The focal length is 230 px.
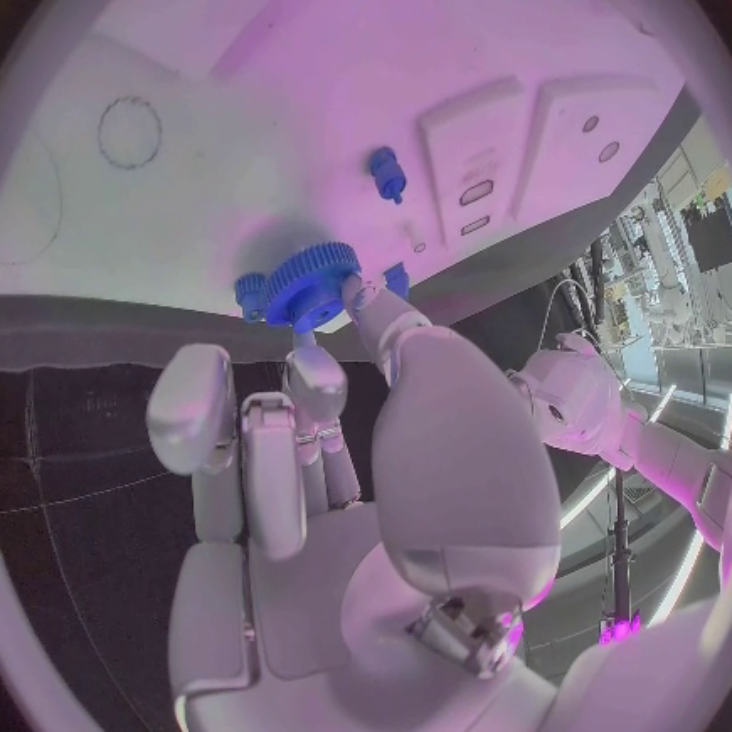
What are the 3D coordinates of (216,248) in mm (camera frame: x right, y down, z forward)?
(-80, -51, 100)

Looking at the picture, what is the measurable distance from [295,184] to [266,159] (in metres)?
0.019

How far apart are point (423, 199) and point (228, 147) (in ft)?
0.366

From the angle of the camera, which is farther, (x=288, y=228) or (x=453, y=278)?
(x=453, y=278)

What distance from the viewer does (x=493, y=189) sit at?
119 millimetres

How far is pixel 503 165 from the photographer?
0.336 feet

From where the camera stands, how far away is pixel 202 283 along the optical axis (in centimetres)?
11.7

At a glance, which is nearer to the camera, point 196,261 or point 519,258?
point 196,261

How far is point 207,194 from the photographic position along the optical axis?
7.2cm

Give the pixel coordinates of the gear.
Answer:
(313, 283)

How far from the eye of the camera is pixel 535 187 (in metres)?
0.123

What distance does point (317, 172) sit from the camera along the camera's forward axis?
0.292 feet

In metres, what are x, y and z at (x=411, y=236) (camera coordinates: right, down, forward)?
(0.032, -0.073, 0.149)

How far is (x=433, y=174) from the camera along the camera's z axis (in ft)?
0.333

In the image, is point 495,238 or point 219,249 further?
point 495,238

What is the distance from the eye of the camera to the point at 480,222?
154 mm

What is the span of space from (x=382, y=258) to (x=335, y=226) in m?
0.062

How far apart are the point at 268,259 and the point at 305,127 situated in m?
0.075
